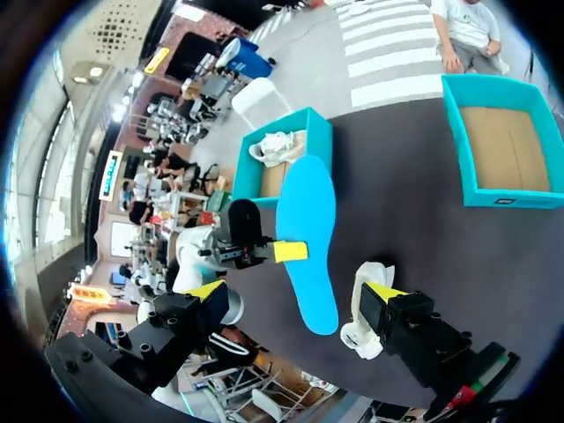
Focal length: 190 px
Operator: From the viewpoint of this shot, is the point at (189, 110) under 1000 millimetres away? Return a boolean.
Robot: False
Operator: From the viewpoint of this shot, is the point at (149, 273) under 4000 millimetres away? Return a boolean.
Robot: True
Operator: From the viewpoint of this shot, is the point at (270, 156) under 300 millimetres away? Return a boolean.
Robot: False
